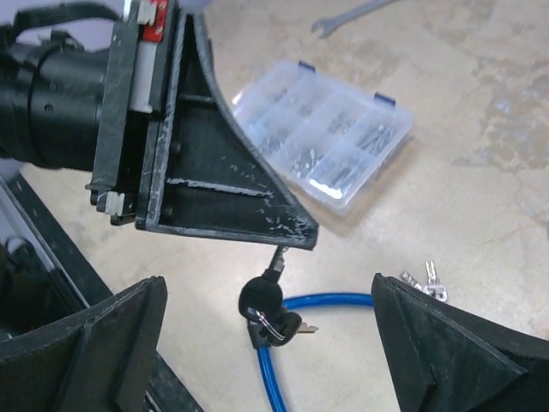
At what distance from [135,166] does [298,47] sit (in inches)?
18.46

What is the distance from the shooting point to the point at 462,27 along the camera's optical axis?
50.1 centimetres

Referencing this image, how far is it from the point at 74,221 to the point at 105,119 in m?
0.426

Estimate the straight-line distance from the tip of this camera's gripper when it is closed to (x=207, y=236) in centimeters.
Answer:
3.8

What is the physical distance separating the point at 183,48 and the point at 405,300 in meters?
0.136

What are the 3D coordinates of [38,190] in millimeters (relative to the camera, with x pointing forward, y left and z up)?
(568, 363, 24)

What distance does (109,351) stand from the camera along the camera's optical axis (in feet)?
0.315

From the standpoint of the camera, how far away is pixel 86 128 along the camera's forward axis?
0.160m

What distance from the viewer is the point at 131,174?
0.162 meters

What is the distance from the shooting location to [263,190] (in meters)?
0.180

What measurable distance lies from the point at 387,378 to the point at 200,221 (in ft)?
0.822

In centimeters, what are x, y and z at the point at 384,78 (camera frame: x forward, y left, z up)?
(49.3, -14.6, 16.8)

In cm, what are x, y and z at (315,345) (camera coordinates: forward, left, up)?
(35.6, -3.9, -13.4)

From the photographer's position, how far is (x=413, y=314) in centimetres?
10.6

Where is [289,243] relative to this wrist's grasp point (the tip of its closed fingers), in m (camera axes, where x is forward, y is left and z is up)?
(0.034, -0.009, 0.010)

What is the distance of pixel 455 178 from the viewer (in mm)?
400

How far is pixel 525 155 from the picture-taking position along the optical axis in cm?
39.2

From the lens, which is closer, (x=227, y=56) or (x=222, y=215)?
(x=222, y=215)

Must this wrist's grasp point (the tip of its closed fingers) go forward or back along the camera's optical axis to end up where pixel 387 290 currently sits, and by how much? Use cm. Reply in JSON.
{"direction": "back", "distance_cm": 1.8}

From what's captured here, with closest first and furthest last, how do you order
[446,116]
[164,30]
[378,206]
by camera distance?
[164,30] < [378,206] < [446,116]

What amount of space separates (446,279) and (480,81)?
0.257 metres

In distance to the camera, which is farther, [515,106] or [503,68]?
[503,68]

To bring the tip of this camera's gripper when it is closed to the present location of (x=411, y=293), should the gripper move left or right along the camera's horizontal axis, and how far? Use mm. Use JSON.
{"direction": "right", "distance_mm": 44}

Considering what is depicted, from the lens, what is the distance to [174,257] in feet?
1.461

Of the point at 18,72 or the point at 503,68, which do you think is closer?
the point at 18,72

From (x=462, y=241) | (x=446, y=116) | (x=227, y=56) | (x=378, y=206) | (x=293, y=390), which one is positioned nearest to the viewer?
(x=293, y=390)
